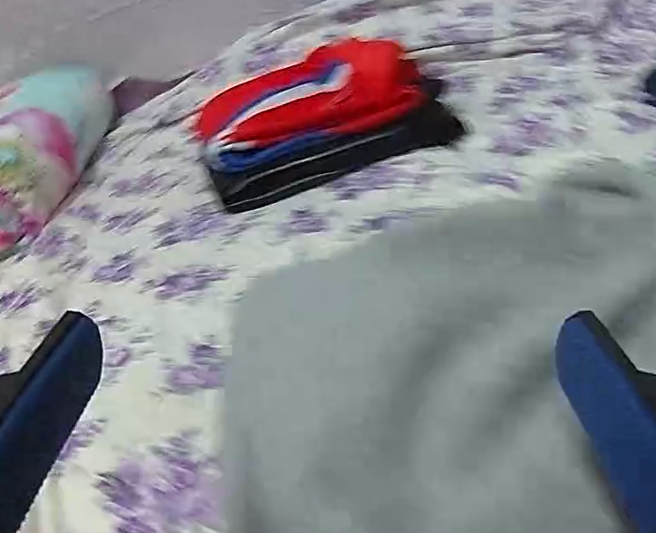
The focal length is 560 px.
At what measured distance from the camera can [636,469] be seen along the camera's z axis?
7.7cm

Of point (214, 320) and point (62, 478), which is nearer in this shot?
point (62, 478)

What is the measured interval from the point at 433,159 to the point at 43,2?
682 mm

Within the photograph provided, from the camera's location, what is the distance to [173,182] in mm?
591

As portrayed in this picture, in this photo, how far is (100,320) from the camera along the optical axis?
37.6 centimetres

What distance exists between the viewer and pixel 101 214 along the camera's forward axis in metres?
0.545

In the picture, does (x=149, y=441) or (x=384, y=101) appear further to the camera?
(x=384, y=101)

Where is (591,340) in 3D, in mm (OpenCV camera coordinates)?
(51, 16, 101)

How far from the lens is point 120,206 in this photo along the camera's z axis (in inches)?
21.91

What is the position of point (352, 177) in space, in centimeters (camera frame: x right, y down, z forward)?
(2.2, -7.8, 48.8)

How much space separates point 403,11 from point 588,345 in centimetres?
76.9

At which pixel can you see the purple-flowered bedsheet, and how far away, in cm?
(171, 258), 43.5 cm

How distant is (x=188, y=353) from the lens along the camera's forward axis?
1.078 ft

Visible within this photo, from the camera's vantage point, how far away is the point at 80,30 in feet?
2.540

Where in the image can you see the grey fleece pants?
[470,412]

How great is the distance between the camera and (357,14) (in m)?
0.764

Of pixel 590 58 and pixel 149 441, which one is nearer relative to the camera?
pixel 149 441

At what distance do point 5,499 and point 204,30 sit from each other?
85.8 cm

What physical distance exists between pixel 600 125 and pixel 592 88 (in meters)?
0.115
